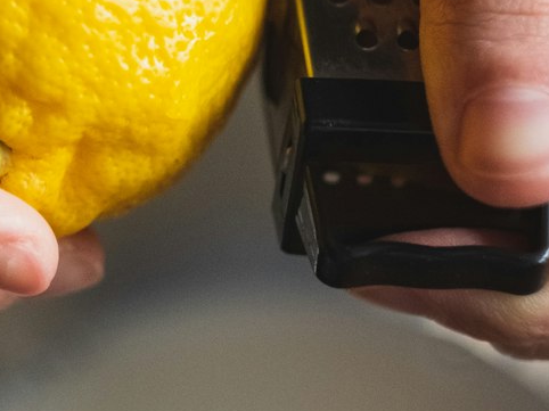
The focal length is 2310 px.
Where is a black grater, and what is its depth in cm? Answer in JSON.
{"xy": [362, 84], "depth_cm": 35.6}
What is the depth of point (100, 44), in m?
0.333
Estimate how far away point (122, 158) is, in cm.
34.7
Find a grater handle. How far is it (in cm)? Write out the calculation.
Pixel: (434, 265)
Edges: (316, 264), (547, 268)
Apparent size = √((547 − 316)² + (268 − 264)²) = 231 px
Physical size ≈ 3.4 cm
Distance = focal length × physical size ÷ apparent size = 2310 × 3.4 ÷ 231 = 34.0 cm
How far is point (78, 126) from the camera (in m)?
0.339
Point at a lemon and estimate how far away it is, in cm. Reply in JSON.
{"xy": [81, 5], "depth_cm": 33.2}
